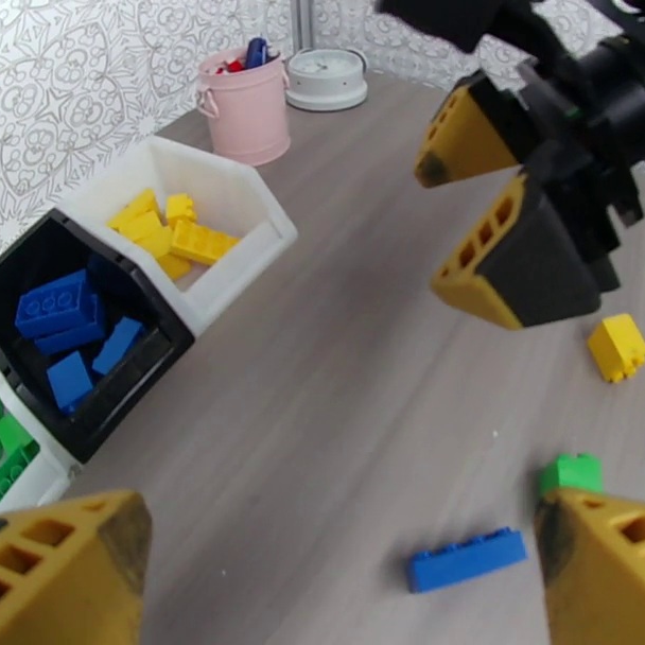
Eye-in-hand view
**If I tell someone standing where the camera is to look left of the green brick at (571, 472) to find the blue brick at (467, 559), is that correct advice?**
Yes

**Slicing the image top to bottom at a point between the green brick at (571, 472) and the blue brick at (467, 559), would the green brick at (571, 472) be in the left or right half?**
Right

